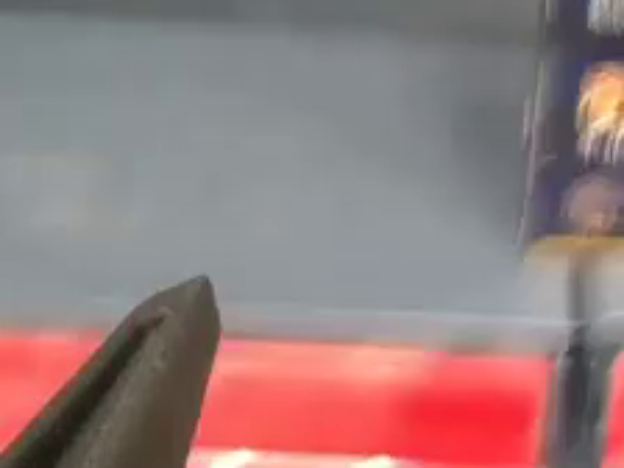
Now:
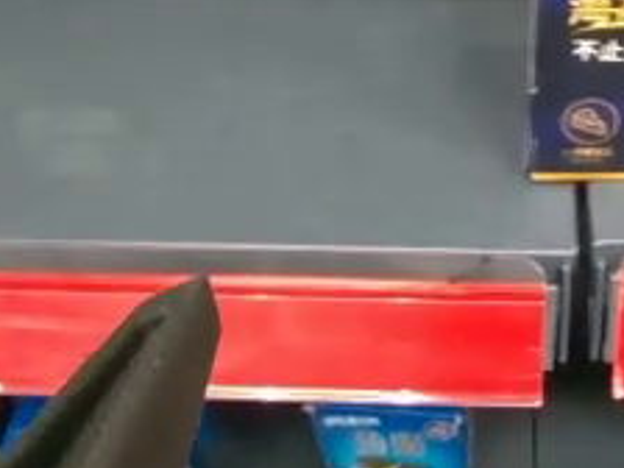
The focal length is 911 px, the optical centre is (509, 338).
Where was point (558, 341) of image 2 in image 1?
[551, 418]
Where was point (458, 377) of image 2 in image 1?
[453, 448]
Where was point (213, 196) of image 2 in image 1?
[202, 252]
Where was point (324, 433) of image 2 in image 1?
hidden
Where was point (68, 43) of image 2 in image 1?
[46, 71]
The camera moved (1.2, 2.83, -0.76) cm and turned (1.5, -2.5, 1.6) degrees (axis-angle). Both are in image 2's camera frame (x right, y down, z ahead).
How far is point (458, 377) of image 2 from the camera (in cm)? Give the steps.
Match in image 1: (453, 448)
Lens distortion: small
With the camera's turn undone = (453, 448) rotated by (-1.5, 2.5, -1.6) degrees = (496, 473)
Parallax in y = 473 - 377 = 96 px
Pixels from centre = 473 - 338 = 135 px
Depth = (focal length * move down - pixels from centre * move ahead) / parallax = (911 * 2.83 - 135 * (-0.76)) / 96 = (2578.13 - (-102.6)) / 96 = 2680.73 / 96 = 27.9 cm
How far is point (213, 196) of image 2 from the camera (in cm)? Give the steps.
Match in image 1: (202, 252)
Lens distortion: small
With the camera's turn undone = (202, 252) rotated by (-1.5, 2.5, -1.6) degrees = (244, 285)
Parallax in y = 285 - 196 = 89 px
Pixels from centre = 285 - 338 = -53 px
Depth = (focal length * move down - pixels from centre * move ahead) / parallax = (911 * 2.83 - (-53) * (-0.76)) / 89 = (2578.13 - 40.28) / 89 = 2537.85 / 89 = 28.5 cm
